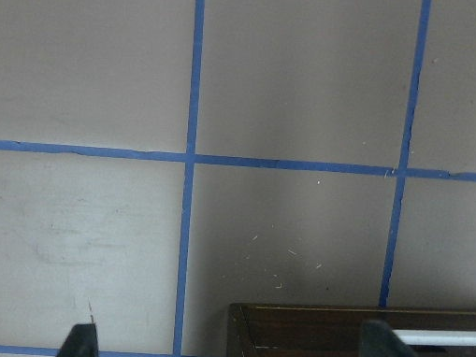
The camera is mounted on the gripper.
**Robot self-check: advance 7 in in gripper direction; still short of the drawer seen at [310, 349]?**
yes

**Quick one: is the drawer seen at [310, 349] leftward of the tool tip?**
no

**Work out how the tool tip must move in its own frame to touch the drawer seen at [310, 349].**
right by 3.5 in, down by 5.2 in, forward by 9.1 in

